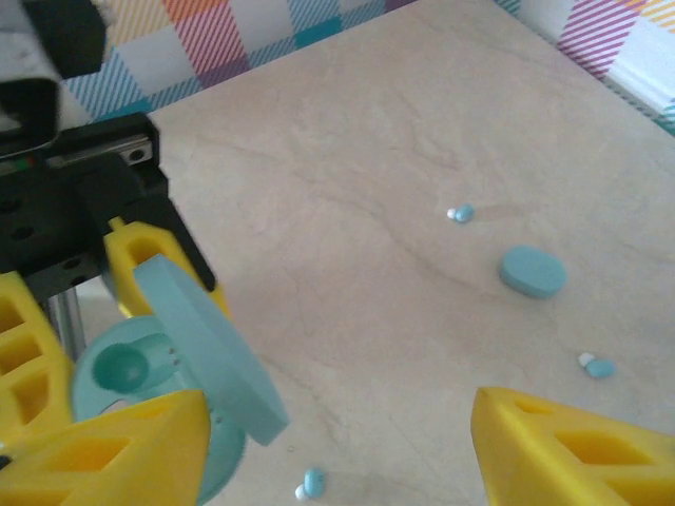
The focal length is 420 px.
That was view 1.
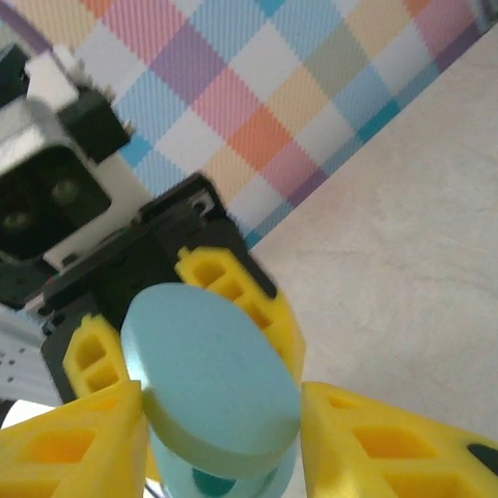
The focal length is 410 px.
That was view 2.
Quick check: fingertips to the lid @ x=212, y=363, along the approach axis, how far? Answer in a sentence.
The forward distance from the fingertips along the gripper's axis to the lid @ x=212, y=363 is 1.0 centimetres.
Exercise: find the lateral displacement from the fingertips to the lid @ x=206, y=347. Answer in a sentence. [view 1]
Relative to the jaws, the side-to-side position of the lid @ x=206, y=347 is 3.2 centimetres left.
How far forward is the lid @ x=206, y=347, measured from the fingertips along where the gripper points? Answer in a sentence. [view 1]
Along the gripper's pointing direction, the lid @ x=206, y=347 lies ahead of the fingertips by 1.3 centimetres.
